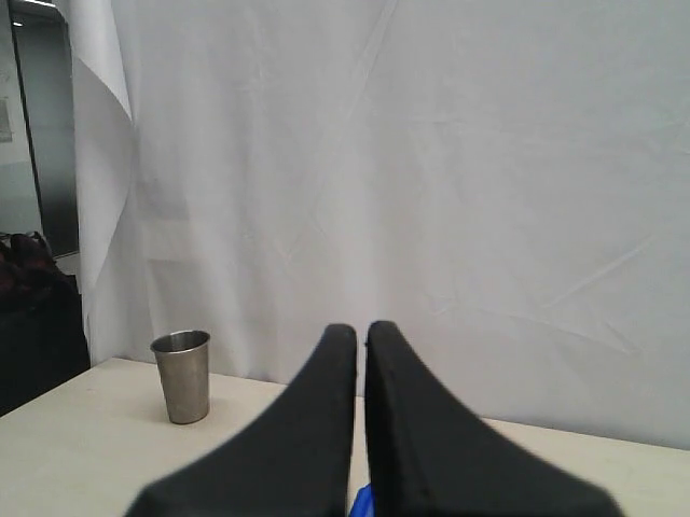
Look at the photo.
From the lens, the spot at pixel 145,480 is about 66.3 centimetres away.
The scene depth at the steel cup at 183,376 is 81.9 centimetres.
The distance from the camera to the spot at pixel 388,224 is 82.1 centimetres.
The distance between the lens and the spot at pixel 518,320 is 77.3 centimetres.
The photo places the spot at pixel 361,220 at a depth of 83.8 centimetres.
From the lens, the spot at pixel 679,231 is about 66.8 centimetres away.
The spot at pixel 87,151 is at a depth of 94.6 centimetres.
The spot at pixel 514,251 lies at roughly 75.5 centimetres from the camera.
